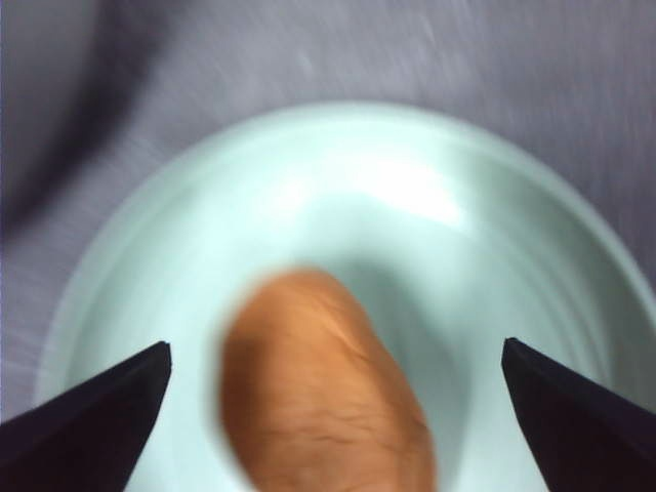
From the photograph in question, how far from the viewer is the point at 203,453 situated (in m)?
0.169

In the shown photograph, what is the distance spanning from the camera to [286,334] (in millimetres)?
123

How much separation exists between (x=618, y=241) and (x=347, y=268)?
0.318 feet

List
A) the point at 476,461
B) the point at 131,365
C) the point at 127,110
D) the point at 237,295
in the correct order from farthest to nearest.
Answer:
the point at 127,110 → the point at 237,295 → the point at 476,461 → the point at 131,365

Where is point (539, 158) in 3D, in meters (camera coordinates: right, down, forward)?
(0.078, -0.033, 0.180)

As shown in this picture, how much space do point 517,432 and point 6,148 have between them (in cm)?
19.3

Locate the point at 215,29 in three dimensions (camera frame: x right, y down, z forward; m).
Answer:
(-0.058, -0.102, 0.221)

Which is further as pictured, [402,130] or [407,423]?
[402,130]

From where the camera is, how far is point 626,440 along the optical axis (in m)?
0.076

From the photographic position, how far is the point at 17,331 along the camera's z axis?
0.658ft

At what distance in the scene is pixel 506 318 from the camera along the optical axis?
162 mm

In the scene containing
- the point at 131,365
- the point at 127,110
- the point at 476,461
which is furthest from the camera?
the point at 127,110

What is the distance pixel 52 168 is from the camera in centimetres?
20.2

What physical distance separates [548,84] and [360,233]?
0.096 meters

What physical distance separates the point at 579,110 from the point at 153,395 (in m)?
0.178

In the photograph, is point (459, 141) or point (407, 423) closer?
point (407, 423)

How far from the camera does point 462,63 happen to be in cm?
19.5

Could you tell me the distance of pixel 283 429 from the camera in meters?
0.116

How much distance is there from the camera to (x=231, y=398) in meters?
0.122

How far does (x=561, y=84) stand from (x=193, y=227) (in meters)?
0.155

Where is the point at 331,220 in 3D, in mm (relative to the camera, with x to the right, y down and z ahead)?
(-2, -9, 181)

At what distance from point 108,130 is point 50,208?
0.145ft
